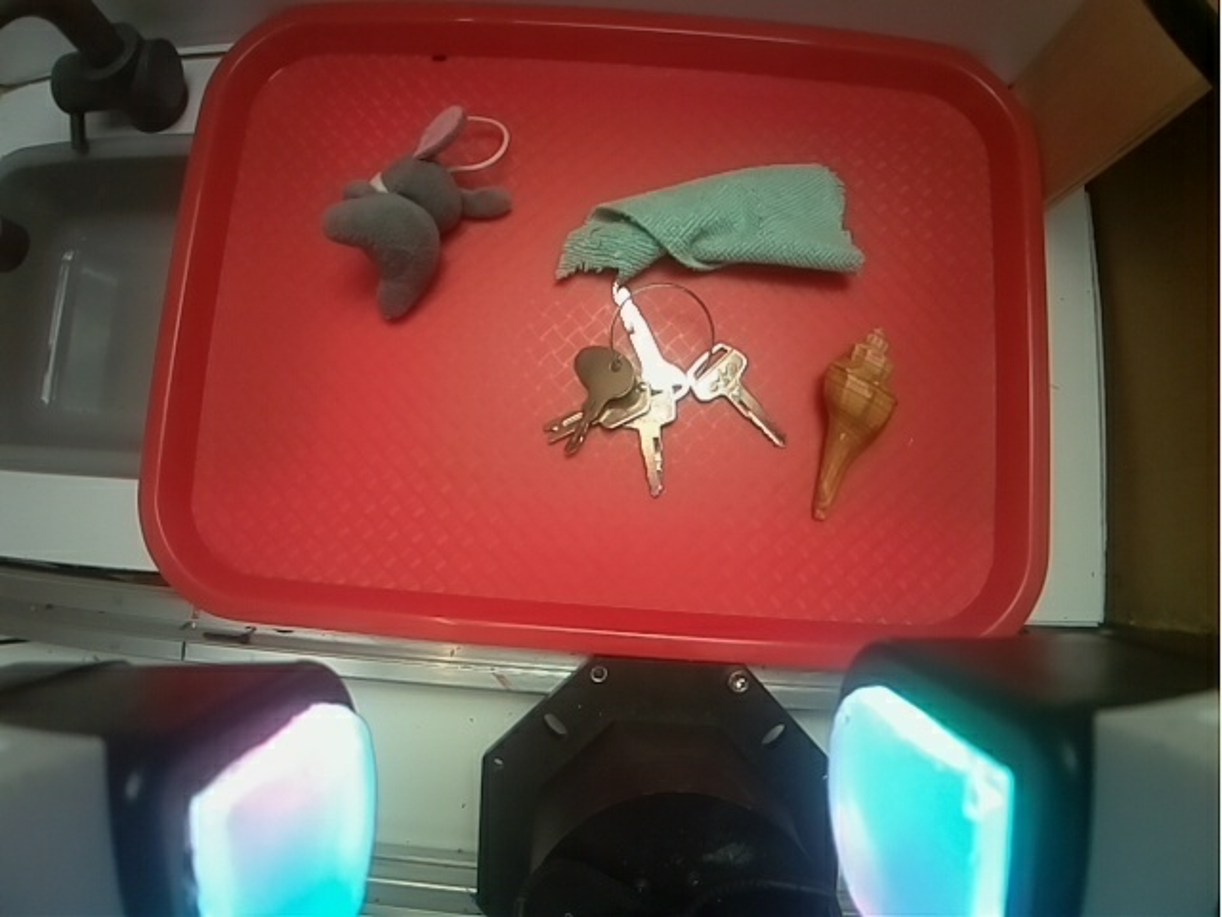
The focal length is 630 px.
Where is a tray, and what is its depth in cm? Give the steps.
Pixel: (384, 554)
Opposite edges: (167, 302), (1044, 362)
Apparent size = sqrt((1044 - 167)**2 + (362 - 302)**2) = 879 px
Physical size ~ 41.8 cm
Depth = focal length * physical size / apparent size = 630 * 41.8 / 879 = 30.0 cm
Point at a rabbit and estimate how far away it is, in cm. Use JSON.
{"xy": [398, 214], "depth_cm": 26.6}
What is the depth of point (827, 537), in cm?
29.1
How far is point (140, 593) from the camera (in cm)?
29.6
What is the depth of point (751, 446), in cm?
29.5
